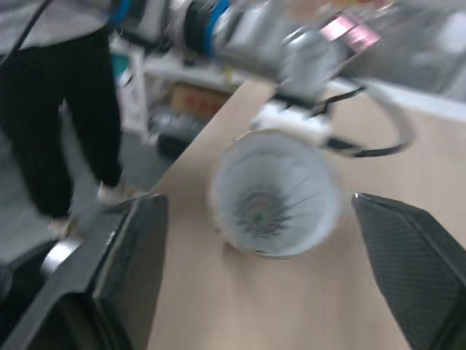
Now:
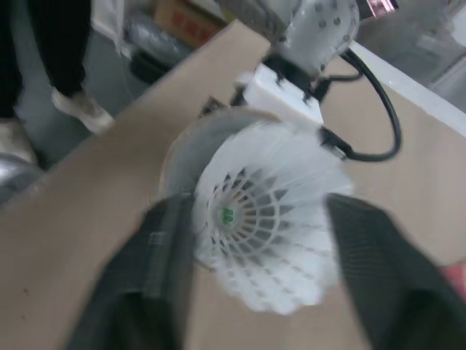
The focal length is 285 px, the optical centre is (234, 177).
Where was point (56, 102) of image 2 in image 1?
[100, 198]
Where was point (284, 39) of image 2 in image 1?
[281, 80]
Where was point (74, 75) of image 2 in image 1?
[113, 168]
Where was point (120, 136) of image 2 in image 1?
[166, 193]
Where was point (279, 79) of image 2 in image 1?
[282, 109]
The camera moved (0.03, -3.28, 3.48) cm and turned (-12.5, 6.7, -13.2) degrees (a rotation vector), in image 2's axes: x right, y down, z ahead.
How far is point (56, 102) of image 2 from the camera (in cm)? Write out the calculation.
Match in image 1: (100, 198)
Lens distortion: small
With the camera's turn undone = (100, 198) rotated by (12.5, -6.7, 13.2) degrees = (60, 97)
Disparity in y = 97 - 102 = -5 px, too small to triangulate
Depth by eye ~ 109.1 cm
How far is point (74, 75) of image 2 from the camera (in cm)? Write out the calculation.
Match in image 1: (113, 168)
Lens distortion: small
With the camera's turn undone = (113, 168) rotated by (12.5, -6.7, 13.2) degrees = (79, 67)
Disparity in y = 67 - 75 = -8 px, too small to triangulate
Depth by eye ~ 98.3 cm
